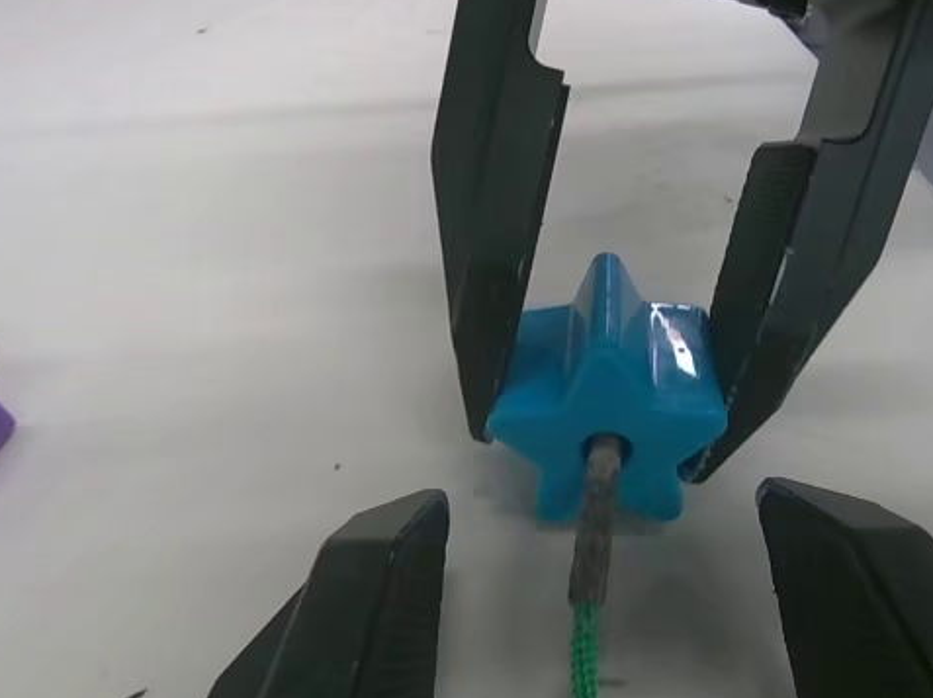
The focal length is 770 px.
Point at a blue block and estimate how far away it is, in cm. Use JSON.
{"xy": [617, 362], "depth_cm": 9.9}
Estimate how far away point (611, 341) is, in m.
0.099
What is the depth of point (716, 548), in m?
0.114
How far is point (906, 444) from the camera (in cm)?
13.0
